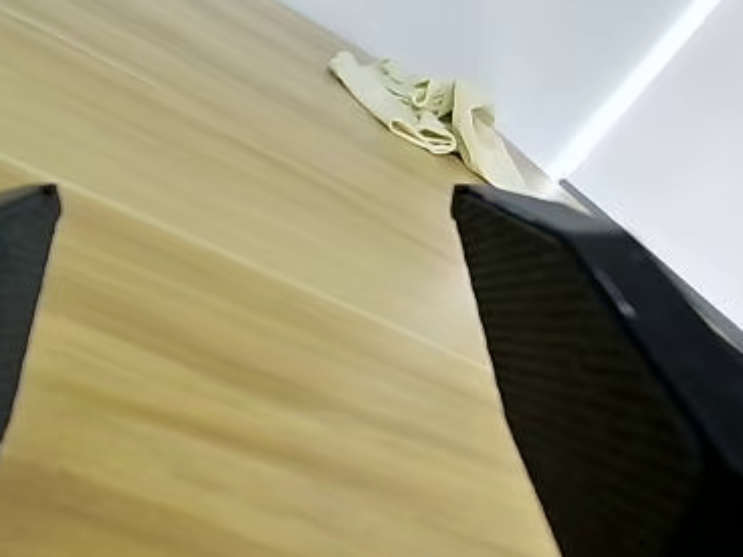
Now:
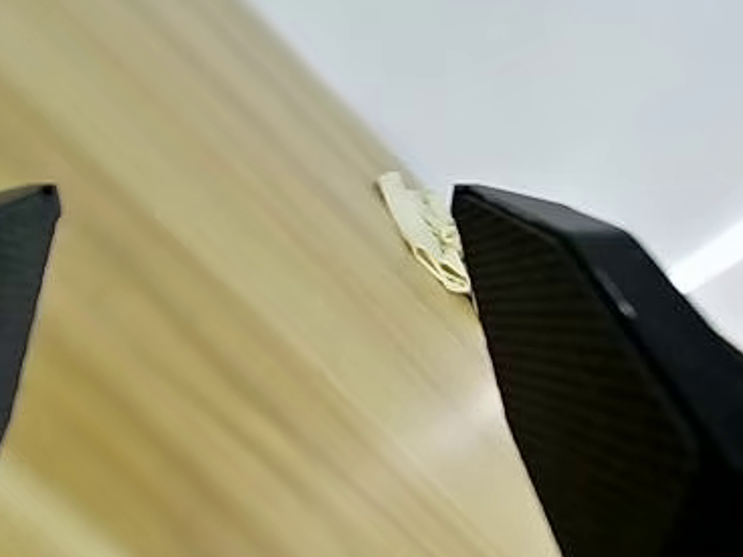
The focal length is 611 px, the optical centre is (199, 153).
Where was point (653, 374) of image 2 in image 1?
on the gripper
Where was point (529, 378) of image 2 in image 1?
on the gripper
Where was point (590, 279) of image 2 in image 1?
on the gripper
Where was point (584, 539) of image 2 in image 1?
on the gripper
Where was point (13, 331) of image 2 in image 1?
on the gripper
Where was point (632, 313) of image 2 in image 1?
on the gripper
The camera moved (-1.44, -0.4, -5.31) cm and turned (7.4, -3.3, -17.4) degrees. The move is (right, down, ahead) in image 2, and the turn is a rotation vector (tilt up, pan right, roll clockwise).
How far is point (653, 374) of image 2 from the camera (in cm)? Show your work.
Match in image 1: it moves with the camera, so can't triangulate
Depth ≈ 5.5 cm
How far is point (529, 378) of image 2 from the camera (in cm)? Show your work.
Match in image 1: it moves with the camera, so can't triangulate
Depth ≈ 7.6 cm
